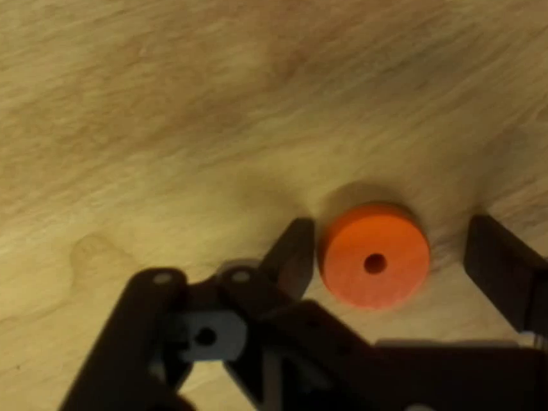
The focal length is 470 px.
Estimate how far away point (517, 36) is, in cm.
14.3
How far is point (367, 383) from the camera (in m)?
0.075
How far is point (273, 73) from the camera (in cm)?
14.1
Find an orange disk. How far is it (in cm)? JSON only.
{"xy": [373, 253], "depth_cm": 15.2}
